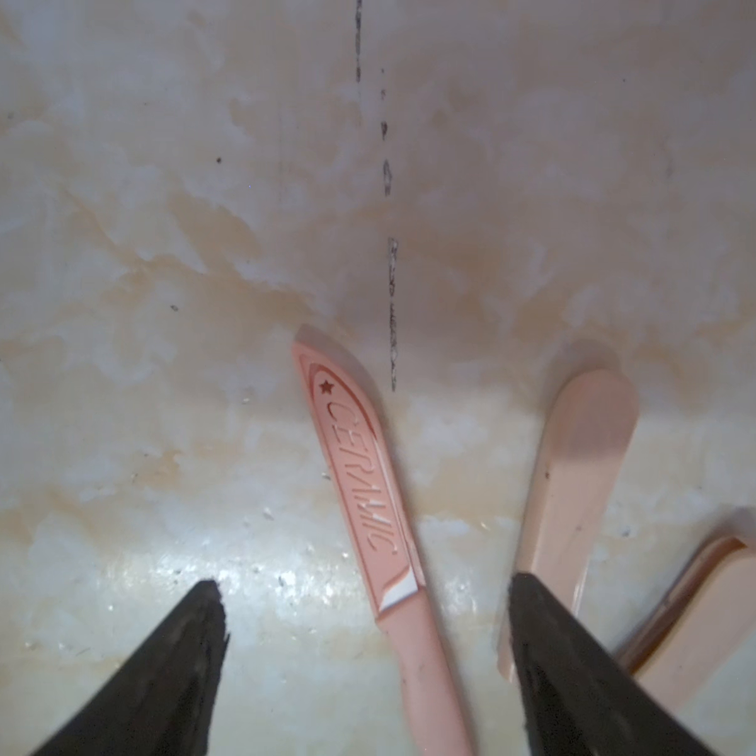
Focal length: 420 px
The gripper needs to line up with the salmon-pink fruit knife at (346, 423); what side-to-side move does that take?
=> Left by 0.4 centimetres
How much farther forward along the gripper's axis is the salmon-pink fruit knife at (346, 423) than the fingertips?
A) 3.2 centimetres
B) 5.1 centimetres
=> B)
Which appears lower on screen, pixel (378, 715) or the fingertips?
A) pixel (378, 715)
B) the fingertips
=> A)
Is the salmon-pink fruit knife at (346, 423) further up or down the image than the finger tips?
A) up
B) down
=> A)
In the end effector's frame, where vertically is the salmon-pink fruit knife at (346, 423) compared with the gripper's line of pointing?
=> Up by 1.5 centimetres
